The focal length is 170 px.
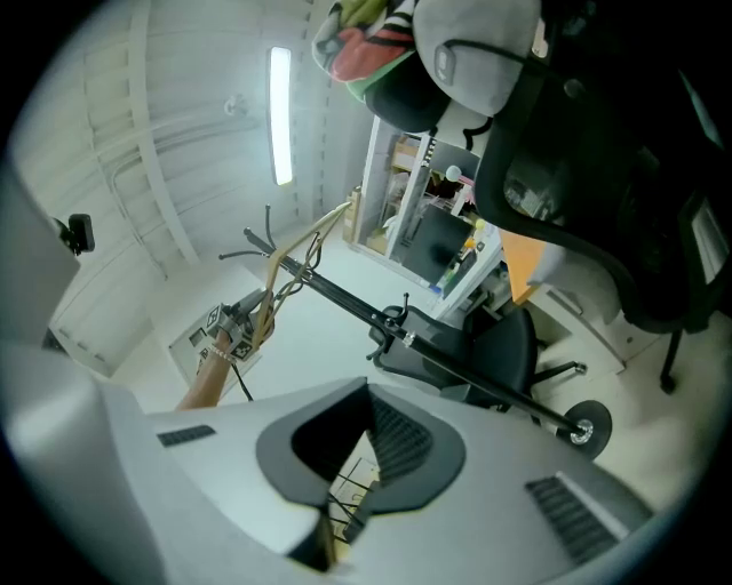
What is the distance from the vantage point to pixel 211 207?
1.259 meters

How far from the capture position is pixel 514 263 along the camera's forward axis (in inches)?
20.07

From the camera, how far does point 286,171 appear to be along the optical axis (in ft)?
4.393

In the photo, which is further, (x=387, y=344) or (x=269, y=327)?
(x=387, y=344)

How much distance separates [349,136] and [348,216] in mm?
1179

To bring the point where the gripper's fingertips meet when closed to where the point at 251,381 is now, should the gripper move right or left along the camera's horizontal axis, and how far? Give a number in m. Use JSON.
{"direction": "left", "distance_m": 0.640}

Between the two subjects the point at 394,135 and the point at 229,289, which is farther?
the point at 394,135

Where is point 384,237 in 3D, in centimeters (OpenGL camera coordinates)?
(22.6, 56.4, -185.3)

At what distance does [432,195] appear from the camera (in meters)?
2.914

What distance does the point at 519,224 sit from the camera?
7.76 inches

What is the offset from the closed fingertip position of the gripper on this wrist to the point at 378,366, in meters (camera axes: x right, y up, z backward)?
(0.092, -0.431, -0.909)

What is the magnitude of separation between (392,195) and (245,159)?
173.2 centimetres

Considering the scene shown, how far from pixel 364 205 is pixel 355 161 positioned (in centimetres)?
104.5

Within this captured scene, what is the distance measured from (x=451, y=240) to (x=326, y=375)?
124.9cm

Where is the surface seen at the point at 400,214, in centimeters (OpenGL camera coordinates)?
(33.5, 68.0, -149.8)

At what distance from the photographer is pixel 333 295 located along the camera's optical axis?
0.540 m

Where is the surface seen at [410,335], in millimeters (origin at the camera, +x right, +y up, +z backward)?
(132, -137, -483)

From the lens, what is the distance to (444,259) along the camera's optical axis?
1306 millimetres

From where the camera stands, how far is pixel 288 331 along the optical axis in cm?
106.8

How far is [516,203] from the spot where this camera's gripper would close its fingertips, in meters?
0.285

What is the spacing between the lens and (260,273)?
1599 mm

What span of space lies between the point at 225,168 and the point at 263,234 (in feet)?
3.148

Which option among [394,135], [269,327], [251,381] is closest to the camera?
[269,327]

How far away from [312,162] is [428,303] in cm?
231.5

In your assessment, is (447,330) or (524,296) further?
(447,330)

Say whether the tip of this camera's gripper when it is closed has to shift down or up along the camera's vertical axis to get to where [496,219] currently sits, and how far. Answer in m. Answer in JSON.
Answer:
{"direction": "up", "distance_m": 0.156}

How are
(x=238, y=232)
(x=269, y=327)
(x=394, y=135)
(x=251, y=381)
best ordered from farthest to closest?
(x=238, y=232) > (x=394, y=135) > (x=251, y=381) > (x=269, y=327)
